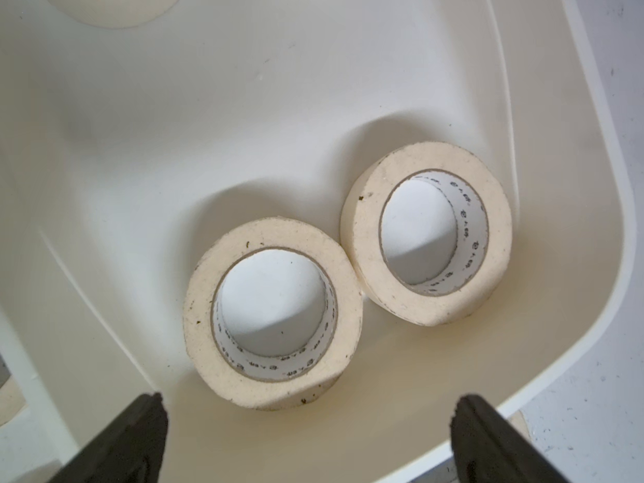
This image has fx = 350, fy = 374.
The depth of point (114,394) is 8 in.
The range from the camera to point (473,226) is 10 in.
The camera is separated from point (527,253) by 10 in.
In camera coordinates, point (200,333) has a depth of 8 in.
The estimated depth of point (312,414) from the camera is 9 in.
